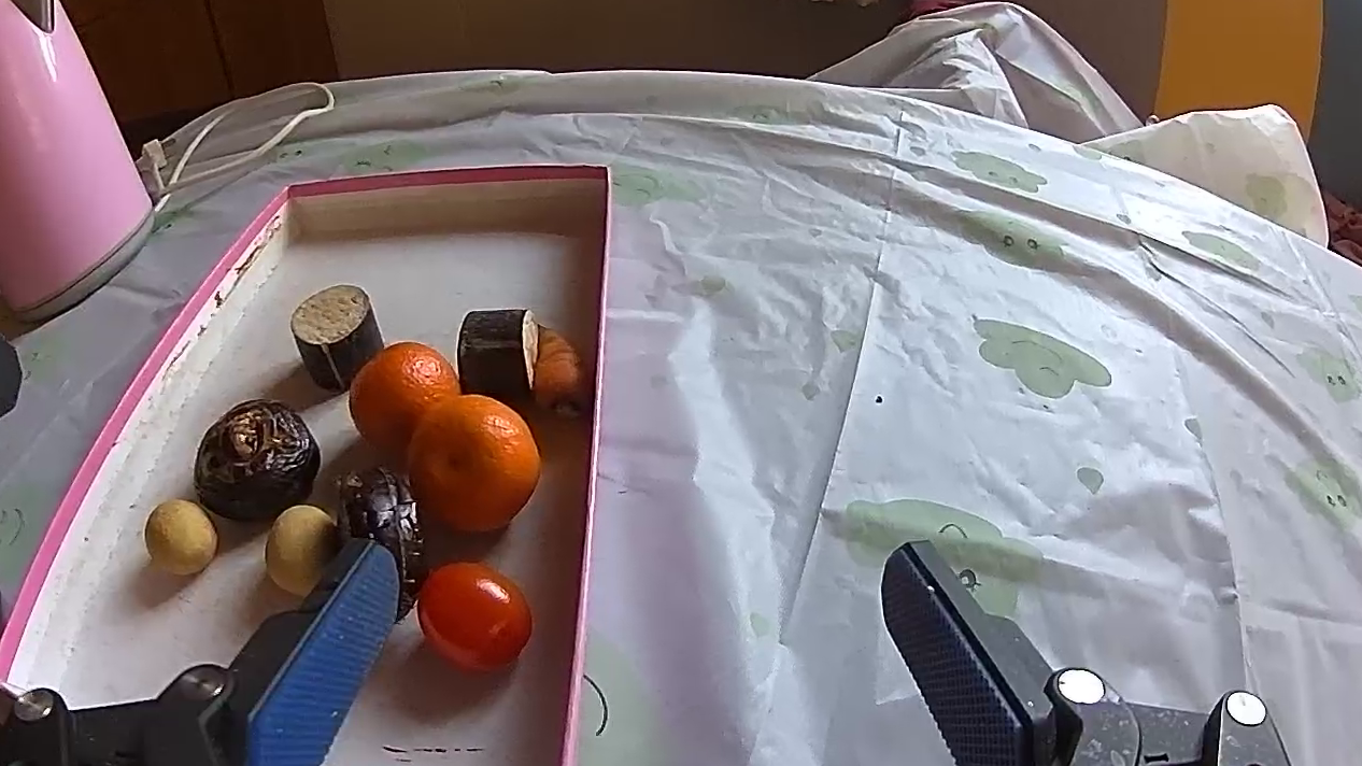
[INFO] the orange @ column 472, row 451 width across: 1.5 inches
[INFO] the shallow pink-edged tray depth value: 5.8 inches
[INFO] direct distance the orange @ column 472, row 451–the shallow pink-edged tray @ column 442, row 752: 3.3 inches
